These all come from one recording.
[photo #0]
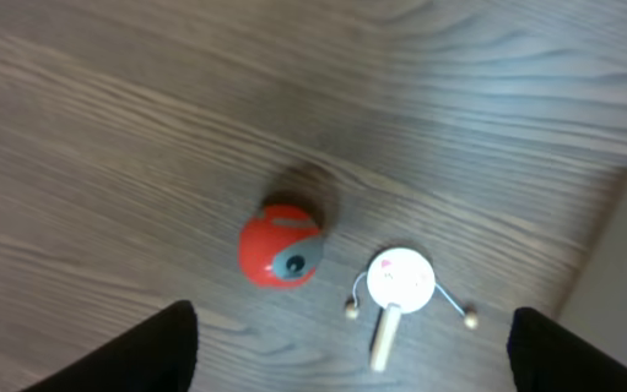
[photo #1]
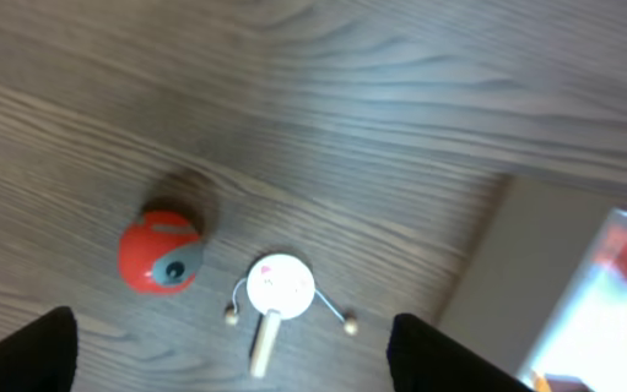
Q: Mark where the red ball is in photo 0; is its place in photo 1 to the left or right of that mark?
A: Left.
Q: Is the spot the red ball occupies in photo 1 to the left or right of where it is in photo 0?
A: Left.
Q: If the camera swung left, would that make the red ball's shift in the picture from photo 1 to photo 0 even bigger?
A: Yes.
